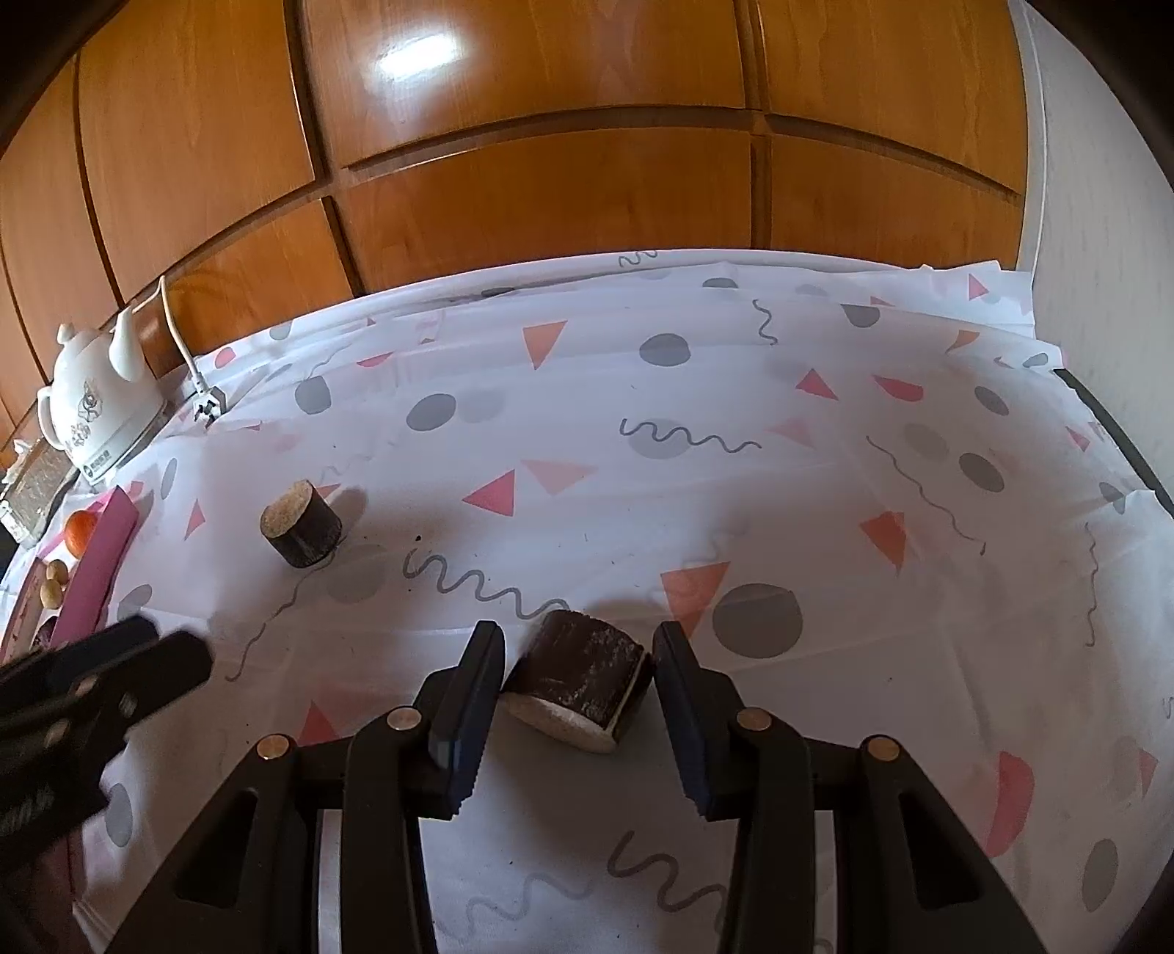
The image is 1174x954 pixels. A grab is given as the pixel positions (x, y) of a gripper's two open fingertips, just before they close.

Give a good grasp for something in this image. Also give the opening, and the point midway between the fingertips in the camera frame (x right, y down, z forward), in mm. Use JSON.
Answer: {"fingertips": [[267, 568], [345, 505]], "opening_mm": 48, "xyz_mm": [-122, 11, 178]}

